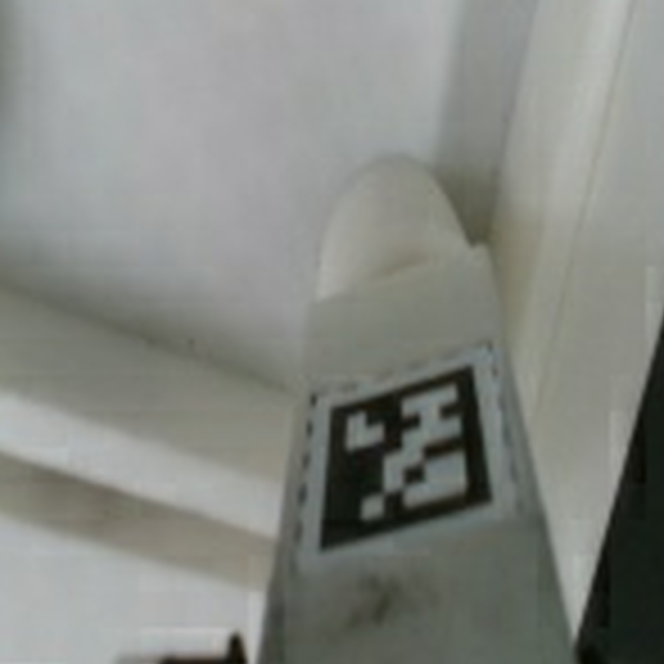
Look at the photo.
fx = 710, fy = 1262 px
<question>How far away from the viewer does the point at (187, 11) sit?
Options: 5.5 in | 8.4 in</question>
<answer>5.5 in</answer>
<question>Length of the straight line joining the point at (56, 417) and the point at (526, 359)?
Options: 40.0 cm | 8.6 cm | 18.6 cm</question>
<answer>8.6 cm</answer>
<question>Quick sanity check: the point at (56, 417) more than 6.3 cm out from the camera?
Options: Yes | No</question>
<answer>Yes</answer>
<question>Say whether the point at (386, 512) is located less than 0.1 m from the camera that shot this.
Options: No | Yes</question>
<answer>Yes</answer>
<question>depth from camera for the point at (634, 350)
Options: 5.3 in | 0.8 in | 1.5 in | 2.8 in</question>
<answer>5.3 in</answer>
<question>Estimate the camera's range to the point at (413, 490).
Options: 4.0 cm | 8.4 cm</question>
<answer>8.4 cm</answer>
